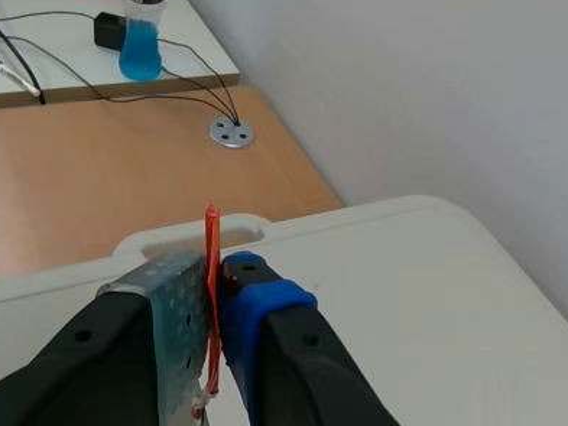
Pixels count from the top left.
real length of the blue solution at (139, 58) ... 93 mm
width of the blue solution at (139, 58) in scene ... 58 mm
